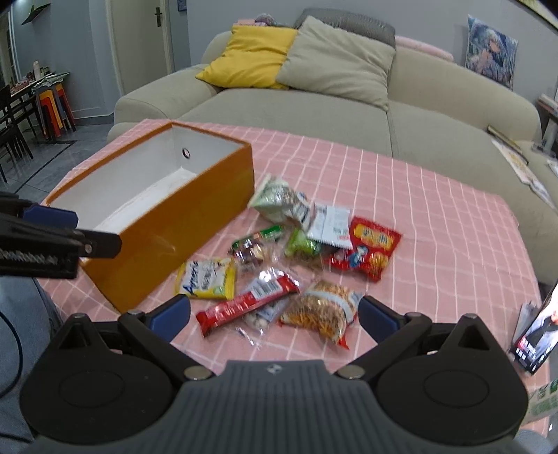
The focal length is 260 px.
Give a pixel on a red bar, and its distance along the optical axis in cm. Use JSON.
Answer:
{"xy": [247, 305], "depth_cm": 28.5}

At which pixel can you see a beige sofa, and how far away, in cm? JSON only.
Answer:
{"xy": [314, 119], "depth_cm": 72.1}

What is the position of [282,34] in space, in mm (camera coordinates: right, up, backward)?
(28, 908, -912)

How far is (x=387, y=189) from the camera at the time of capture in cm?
48.7

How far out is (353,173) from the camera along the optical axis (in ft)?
1.710

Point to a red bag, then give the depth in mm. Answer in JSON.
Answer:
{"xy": [369, 248], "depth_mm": 354}

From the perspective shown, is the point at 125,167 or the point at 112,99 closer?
the point at 125,167

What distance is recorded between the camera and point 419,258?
364 mm

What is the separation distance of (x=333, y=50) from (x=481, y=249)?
0.911 m

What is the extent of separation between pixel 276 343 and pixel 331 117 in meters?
0.689

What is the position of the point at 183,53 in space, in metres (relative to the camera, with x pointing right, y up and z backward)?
(-1.032, 2.016, -2.230)

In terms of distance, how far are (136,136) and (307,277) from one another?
0.673 m

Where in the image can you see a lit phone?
[533, 335]

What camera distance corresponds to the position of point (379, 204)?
1.490ft

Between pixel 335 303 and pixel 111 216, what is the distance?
42.5 centimetres

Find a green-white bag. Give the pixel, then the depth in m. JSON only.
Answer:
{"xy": [279, 203], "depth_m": 0.370}

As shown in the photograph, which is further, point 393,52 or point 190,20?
point 190,20

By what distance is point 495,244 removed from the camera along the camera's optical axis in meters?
0.384

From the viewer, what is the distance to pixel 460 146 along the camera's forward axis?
0.672m

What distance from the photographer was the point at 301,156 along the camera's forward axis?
562 mm

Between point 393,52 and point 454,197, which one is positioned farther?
point 393,52

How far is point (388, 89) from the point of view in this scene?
0.962 m
